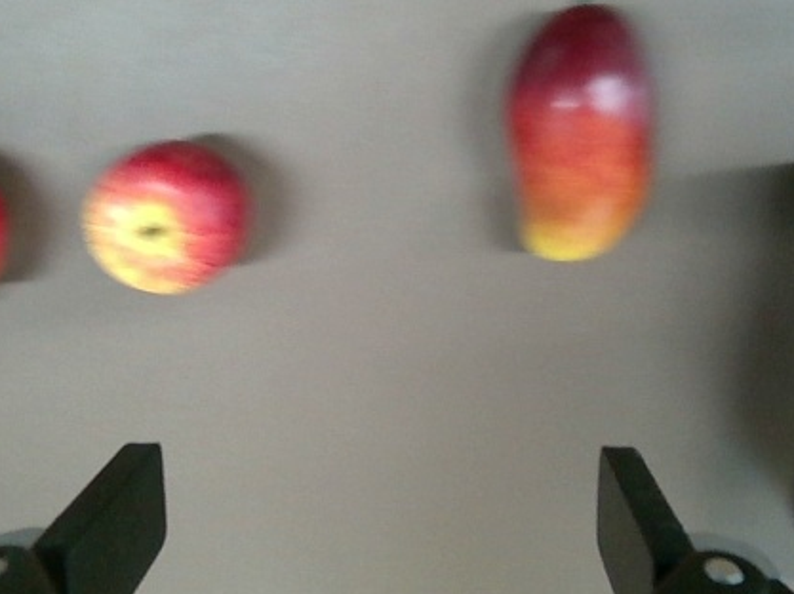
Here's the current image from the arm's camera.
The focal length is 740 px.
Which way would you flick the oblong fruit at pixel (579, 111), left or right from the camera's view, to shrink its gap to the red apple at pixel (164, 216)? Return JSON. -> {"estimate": "left"}
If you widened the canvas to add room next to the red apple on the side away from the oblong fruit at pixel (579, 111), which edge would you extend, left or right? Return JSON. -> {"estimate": "left"}
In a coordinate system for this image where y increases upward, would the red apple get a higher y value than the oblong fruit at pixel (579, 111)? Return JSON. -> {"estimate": "no"}
